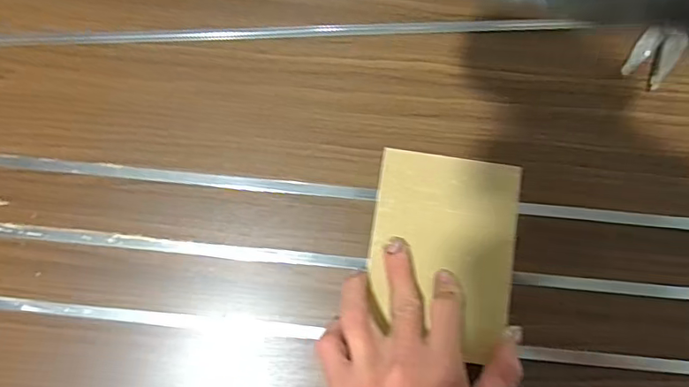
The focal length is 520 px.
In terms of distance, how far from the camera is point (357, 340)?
311mm

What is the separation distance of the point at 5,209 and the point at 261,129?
7.53 inches

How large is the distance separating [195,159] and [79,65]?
11.2 cm

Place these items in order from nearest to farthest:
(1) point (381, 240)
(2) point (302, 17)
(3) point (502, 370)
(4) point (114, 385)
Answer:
1. (3) point (502, 370)
2. (1) point (381, 240)
3. (2) point (302, 17)
4. (4) point (114, 385)

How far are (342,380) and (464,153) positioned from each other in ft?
0.60

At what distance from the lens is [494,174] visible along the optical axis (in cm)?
37.2

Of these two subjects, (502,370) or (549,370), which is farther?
(549,370)

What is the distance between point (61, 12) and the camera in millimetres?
415

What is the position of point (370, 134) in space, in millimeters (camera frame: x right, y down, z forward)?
(19, -44, 387)

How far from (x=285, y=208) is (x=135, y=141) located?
0.12 m

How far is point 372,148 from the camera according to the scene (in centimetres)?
38.5

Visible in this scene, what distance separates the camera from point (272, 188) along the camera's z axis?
0.38 metres

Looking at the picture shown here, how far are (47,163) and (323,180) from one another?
0.662 feet

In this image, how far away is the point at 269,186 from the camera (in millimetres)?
379

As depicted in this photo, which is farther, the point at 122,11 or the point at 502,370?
the point at 122,11

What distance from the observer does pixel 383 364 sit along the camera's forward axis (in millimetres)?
305

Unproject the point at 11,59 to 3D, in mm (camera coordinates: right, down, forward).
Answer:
(-251, -101, 392)

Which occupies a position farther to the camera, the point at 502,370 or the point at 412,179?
the point at 412,179

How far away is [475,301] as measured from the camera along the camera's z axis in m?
0.35

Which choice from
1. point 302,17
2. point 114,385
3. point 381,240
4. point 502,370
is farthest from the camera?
point 114,385

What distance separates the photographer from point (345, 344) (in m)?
0.32

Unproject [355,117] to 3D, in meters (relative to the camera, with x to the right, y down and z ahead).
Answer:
(0.008, -0.057, 0.389)

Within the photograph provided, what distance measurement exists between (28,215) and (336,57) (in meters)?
0.25
